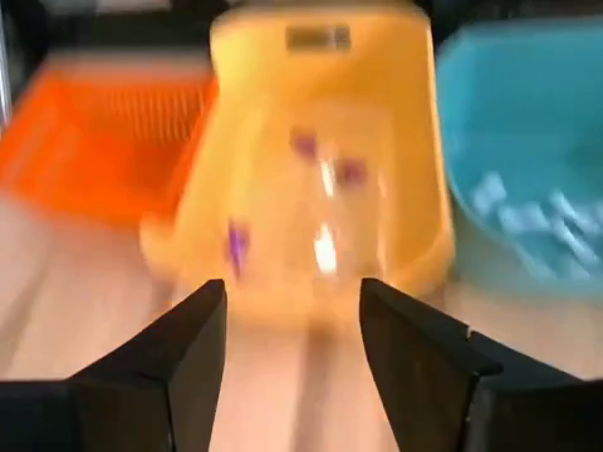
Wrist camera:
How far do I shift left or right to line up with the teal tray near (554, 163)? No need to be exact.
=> Close to 18 centimetres to the right.
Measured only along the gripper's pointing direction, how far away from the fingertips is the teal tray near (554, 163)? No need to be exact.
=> Still 17 centimetres.
